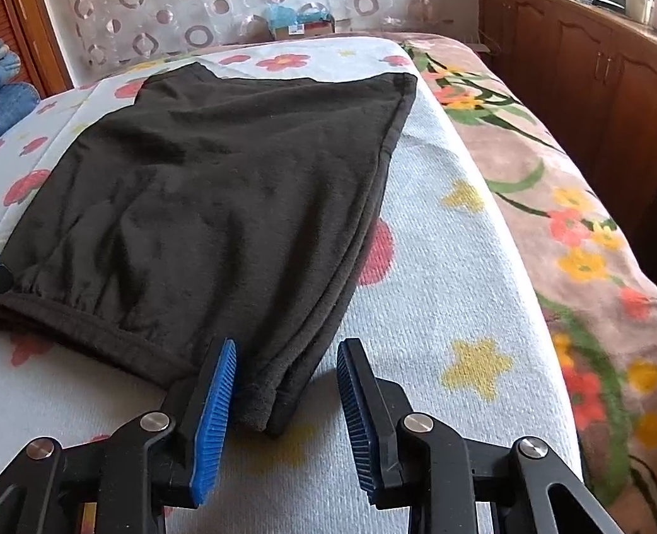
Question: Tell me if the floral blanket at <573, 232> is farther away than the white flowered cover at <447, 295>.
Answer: yes

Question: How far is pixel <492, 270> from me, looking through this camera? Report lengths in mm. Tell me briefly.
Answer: In camera coordinates, pixel <492, 270> has a depth of 203 mm.

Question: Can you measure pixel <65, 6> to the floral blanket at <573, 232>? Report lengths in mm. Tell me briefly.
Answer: The vector from pixel <65, 6> to the floral blanket at <573, 232> has a length of 2501 mm.

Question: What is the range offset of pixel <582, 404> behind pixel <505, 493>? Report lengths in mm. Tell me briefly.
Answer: The distance from the camera to pixel <582, 404> exceeds that to pixel <505, 493> by 257 mm.

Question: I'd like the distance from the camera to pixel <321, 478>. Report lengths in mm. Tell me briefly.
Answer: Pixel <321, 478> appears at a camera distance of 125 mm.

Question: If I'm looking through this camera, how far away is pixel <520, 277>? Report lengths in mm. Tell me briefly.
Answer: From the viewpoint of this photo, pixel <520, 277> is 199 mm away.

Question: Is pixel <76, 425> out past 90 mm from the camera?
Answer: yes

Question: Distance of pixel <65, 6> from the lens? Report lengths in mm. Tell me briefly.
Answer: From where the picture was taken, pixel <65, 6> is about 1466 mm away.

